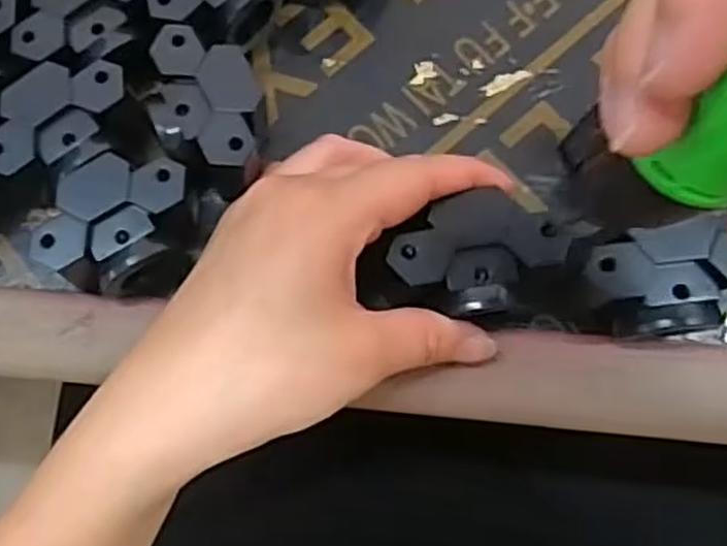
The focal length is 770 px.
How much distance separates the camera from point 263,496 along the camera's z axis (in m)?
0.44

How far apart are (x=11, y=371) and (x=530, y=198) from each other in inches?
7.47

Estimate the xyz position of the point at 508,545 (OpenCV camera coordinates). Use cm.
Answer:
(7.5, 14.6, 43.8)

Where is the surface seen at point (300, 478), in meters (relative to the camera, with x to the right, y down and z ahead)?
(-0.038, 0.118, 0.446)

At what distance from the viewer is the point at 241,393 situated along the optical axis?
0.21m

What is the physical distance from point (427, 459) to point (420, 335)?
0.22 metres

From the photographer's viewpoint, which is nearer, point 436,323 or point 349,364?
point 349,364

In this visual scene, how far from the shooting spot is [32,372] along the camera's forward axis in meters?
0.27

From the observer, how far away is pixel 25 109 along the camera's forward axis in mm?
251

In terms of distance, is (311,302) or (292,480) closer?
(311,302)

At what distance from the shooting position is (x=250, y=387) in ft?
0.71

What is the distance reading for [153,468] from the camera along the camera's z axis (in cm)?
21.5

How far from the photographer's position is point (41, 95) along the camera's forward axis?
0.828ft

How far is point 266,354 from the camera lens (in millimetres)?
217

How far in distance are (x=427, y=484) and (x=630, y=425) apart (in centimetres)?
18.6

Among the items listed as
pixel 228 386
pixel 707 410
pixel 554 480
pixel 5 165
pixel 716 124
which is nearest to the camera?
pixel 716 124

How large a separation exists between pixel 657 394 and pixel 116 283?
0.622ft

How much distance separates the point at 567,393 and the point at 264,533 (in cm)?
22.7

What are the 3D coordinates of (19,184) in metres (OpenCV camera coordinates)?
(-0.136, -0.035, 0.285)

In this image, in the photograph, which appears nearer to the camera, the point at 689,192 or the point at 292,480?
the point at 689,192

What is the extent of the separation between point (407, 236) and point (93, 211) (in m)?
0.10

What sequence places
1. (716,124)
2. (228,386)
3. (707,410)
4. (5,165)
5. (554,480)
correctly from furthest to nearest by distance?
1. (554,480)
2. (707,410)
3. (5,165)
4. (228,386)
5. (716,124)

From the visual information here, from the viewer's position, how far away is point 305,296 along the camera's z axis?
0.731 ft
